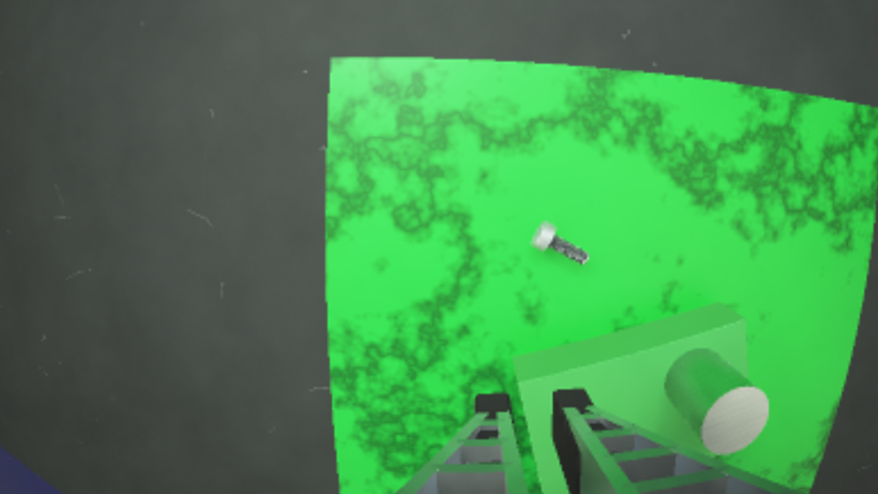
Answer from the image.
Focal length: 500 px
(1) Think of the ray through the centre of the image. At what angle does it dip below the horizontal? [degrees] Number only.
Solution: 79
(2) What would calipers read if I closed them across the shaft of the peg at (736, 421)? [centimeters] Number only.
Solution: 3.7
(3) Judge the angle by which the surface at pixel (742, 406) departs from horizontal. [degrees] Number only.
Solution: 0
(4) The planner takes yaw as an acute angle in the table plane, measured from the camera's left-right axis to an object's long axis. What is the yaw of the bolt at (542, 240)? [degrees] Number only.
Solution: 29
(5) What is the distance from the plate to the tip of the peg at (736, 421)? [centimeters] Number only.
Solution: 5.0
